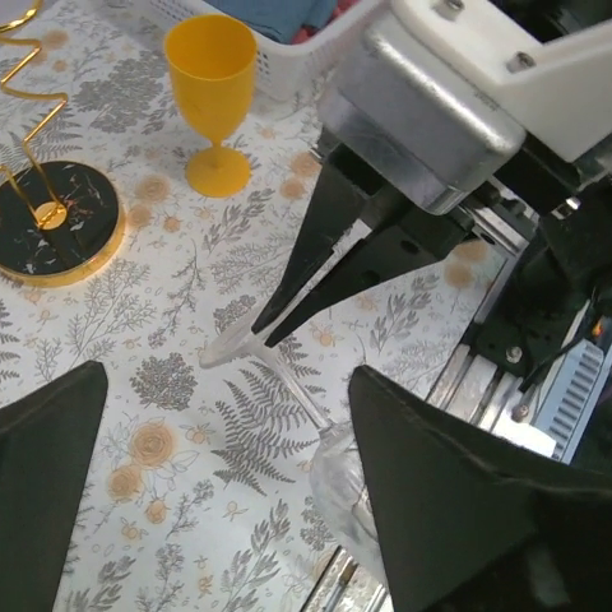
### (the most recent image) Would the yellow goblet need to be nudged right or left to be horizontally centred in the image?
Right

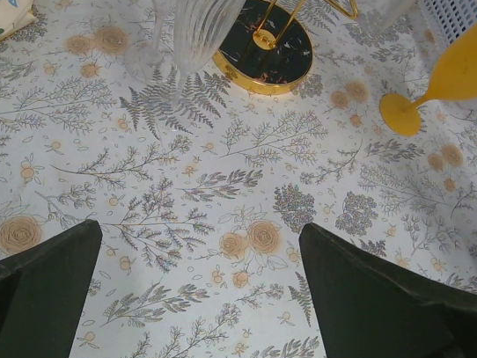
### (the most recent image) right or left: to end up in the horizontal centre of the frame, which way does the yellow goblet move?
Left

